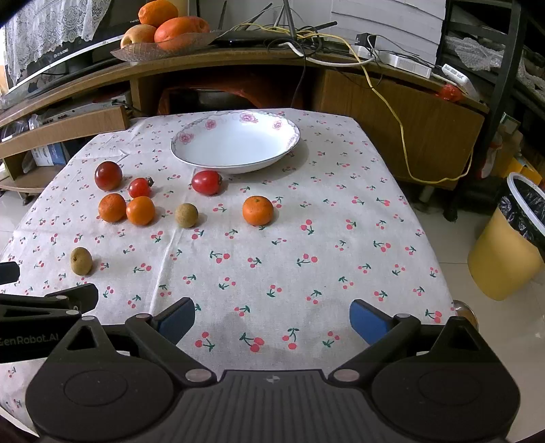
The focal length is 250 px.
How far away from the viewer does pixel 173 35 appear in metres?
0.322

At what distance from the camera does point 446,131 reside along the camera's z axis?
465mm

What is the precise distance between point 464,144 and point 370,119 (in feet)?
0.917

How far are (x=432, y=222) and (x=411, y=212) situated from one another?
20.54 inches

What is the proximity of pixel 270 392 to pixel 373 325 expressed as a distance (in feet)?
0.233

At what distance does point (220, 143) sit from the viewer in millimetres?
359

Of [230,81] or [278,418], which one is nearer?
[278,418]

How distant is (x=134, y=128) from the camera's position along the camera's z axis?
1.426 feet

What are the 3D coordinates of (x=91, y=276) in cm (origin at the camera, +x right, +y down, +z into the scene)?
(-18.6, 3.7, 20.7)

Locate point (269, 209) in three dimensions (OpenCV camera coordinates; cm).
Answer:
(-0.5, -3.1, 24.8)

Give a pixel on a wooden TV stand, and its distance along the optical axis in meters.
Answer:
(306, 64), 0.412 meters

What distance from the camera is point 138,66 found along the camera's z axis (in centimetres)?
35.4

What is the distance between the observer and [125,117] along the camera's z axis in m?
0.421

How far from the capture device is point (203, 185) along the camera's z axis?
279mm

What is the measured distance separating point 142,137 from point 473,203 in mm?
991

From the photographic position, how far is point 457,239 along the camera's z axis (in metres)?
0.637

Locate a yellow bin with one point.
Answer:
(507, 245)

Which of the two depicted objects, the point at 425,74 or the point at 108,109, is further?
the point at 425,74

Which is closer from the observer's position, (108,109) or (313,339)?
(313,339)
